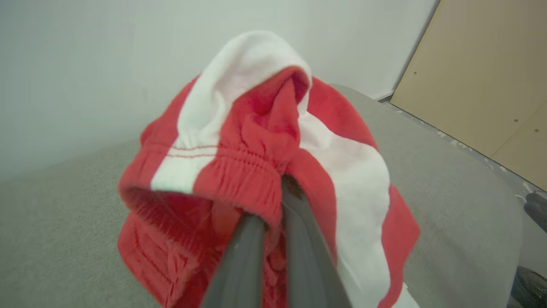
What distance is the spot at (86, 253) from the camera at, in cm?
The depth is 18.2 cm.
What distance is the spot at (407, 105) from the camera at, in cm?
The depth is 110.6 cm.
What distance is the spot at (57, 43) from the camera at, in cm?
The depth is 31.1 cm.
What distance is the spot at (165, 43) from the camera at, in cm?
The depth is 41.0 cm.
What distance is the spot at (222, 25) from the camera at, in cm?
The depth is 45.6 cm.
